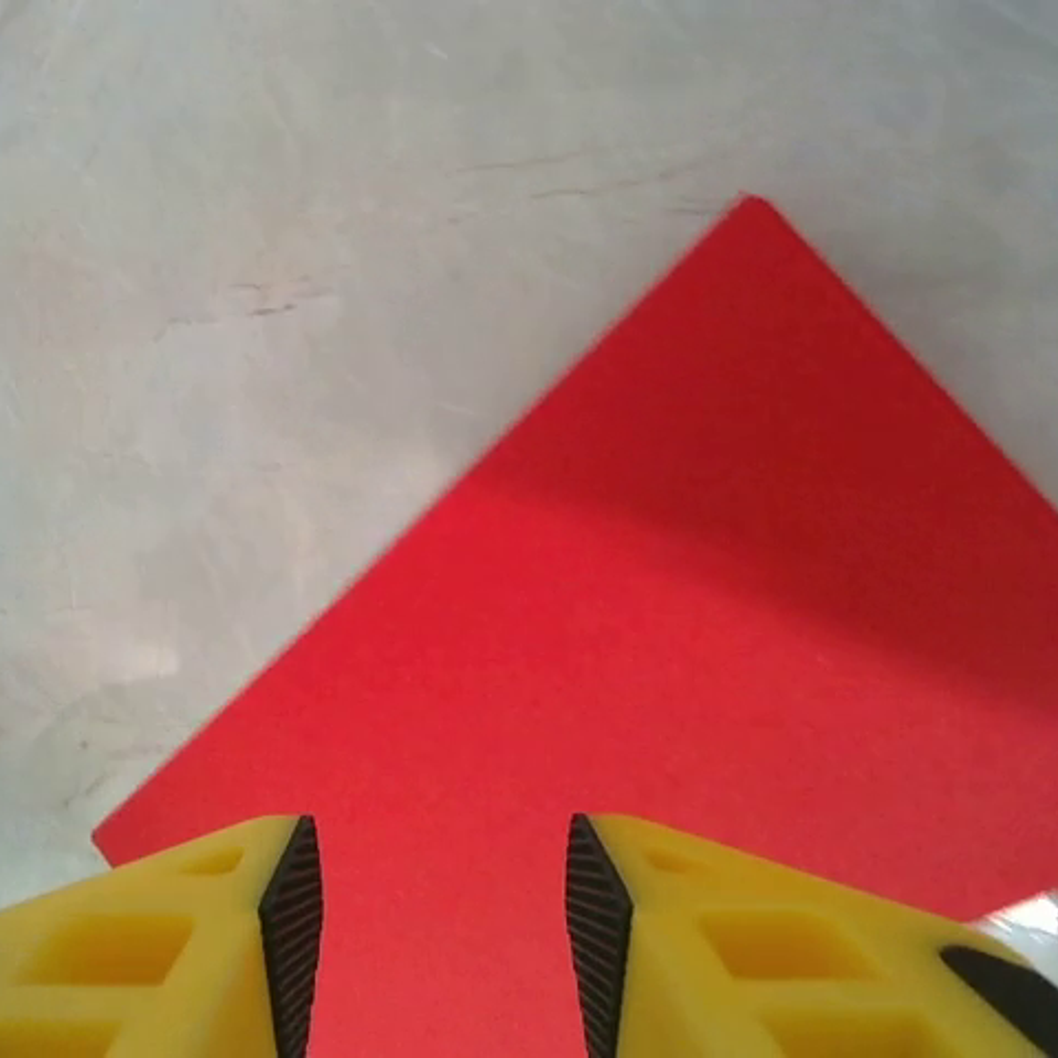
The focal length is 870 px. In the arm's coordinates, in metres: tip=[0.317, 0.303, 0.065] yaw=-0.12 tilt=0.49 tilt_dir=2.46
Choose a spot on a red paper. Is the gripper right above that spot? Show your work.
Red paper: pixel (704, 596)
Where the gripper would land: (578, 685)
Error right in the picture ≈ 0.019 m
Error up in the picture ≈ 0.017 m
Picture right, in the arm's axes = (cos(yaw), sin(yaw)) = (cos(-0.12), sin(-0.12)) = (0.993, -0.120)
Picture up, in the arm's axes = (-sin(yaw), cos(yaw)) = (0.120, 0.993)
Move = error right * picture right + error up * picture up = 0.019 * (0.993, -0.120) + 0.017 * (0.120, 0.993) = (0.021, 0.015) m
Goal = tip + move = (0.317, 0.303) + (0.021, 0.015) = (0.338, 0.318) m
Length of the move = sqrt(0.021^2 + 0.015^2) = 0.026 m
Lined up (within 0.02 m)? 0.026 >= 0.02, so no
